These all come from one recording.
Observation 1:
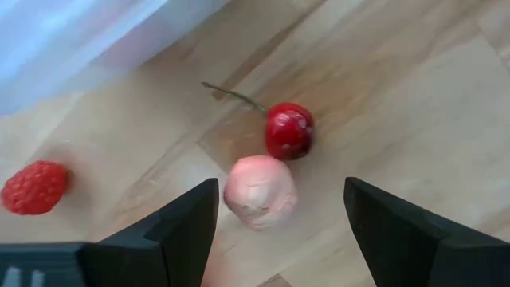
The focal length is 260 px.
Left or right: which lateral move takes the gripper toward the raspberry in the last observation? left
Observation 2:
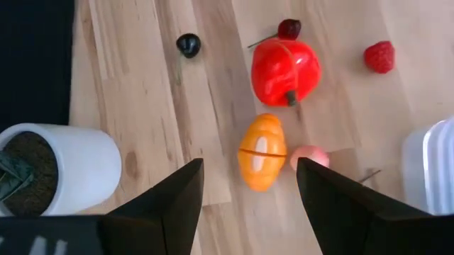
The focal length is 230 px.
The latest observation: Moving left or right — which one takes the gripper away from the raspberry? left
